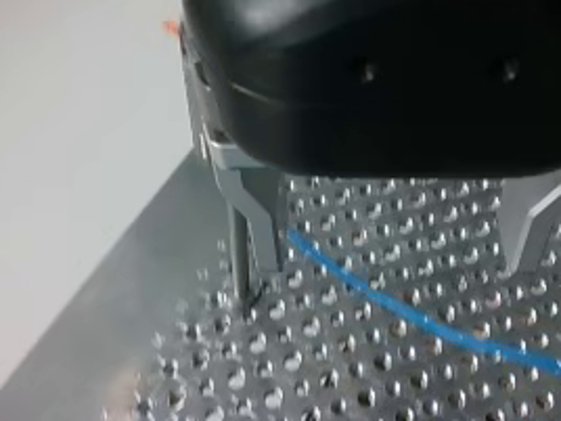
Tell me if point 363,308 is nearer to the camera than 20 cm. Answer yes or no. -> no
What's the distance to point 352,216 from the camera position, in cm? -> about 36.1 cm
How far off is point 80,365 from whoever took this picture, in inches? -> about 12.3 in
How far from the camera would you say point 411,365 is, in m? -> about 0.312 m
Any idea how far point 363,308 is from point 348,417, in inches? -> about 2.3 in
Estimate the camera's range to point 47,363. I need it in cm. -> about 31.2 cm
